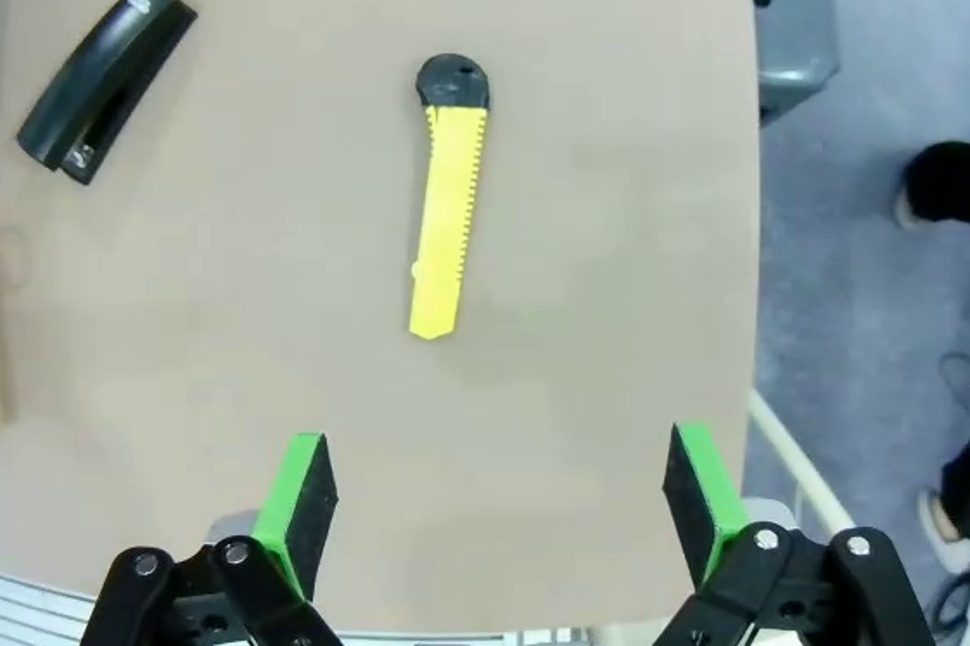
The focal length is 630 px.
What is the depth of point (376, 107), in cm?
31.9
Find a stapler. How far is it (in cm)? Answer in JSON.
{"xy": [104, 78], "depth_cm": 26.7}
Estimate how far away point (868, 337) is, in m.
1.258
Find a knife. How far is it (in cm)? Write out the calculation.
Pixel: (443, 202)
Opposite edges: (445, 336), (454, 55)
Size in pixels = √((454 − 445)² + (336 − 55)²) = 281 px
True size ≈ 14.5 cm
Distance = focal length × true size ÷ size in pixels = 630 × 14.5 ÷ 281 = 32.5 cm
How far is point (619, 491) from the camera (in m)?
0.342
